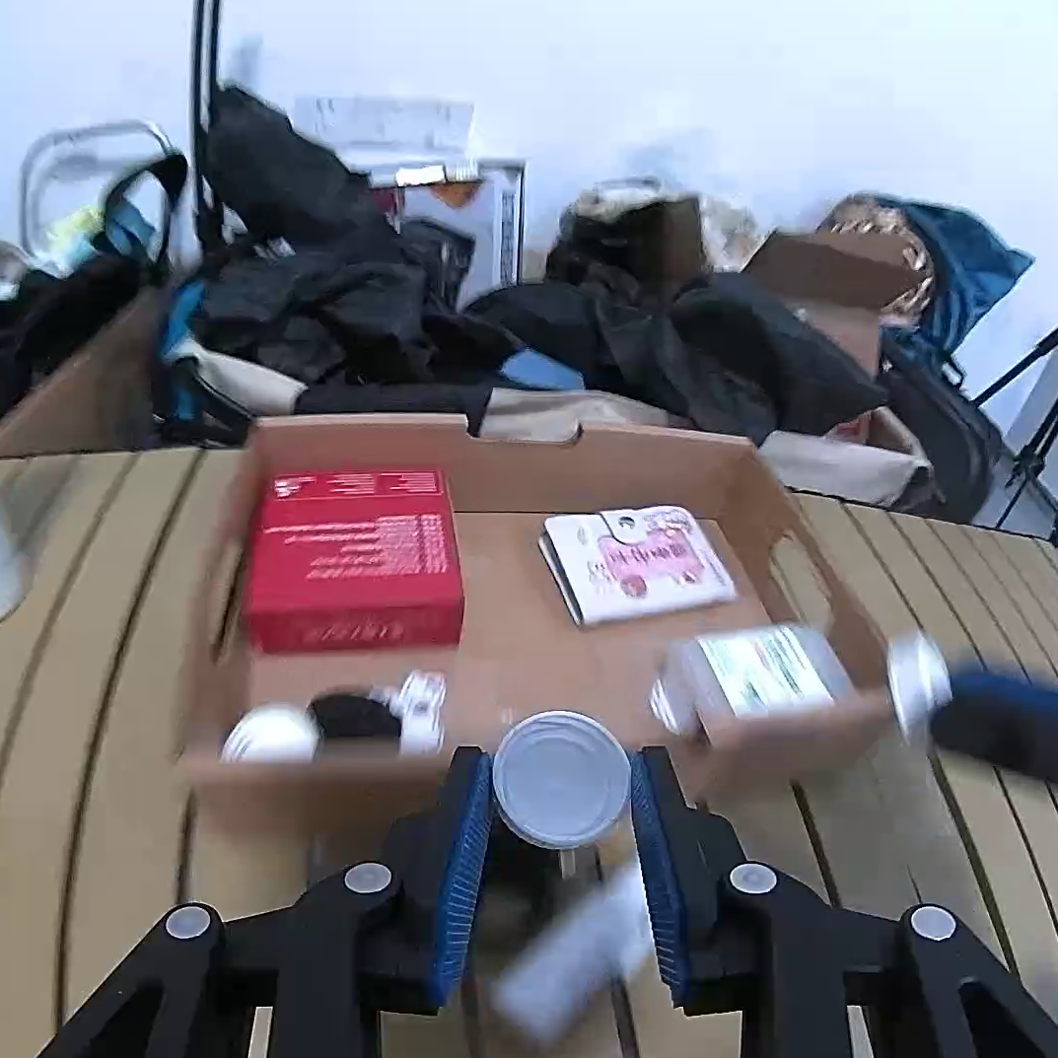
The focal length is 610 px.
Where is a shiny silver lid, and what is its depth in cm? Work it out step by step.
Location: (561, 776)
Endpoints: (561, 711), (561, 850)
Size in the image = 850 - 711 = 139 px
Physical size: about 3.0 cm
Distance from the camera = focal length * physical size / size in the image = 610 * 3.0 / 139 = 13.2 cm
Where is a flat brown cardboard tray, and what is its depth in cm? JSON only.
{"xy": [761, 475], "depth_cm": 37.2}
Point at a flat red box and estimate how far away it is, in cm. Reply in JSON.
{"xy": [354, 556], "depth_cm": 28.7}
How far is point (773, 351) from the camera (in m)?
0.436
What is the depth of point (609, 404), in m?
0.476
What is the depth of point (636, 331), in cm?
62.7
